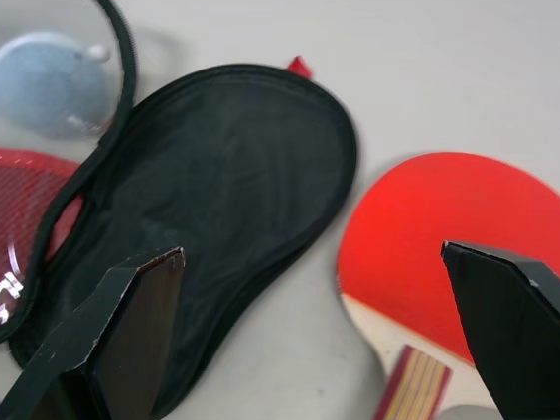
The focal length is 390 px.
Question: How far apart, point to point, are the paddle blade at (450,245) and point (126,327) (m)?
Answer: 0.081

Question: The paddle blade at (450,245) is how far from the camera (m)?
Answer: 0.104

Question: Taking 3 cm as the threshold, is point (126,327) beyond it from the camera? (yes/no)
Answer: Yes.

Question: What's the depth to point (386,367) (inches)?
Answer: 8.6

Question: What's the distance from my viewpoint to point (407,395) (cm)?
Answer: 21.0

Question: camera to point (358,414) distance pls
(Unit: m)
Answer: 0.215

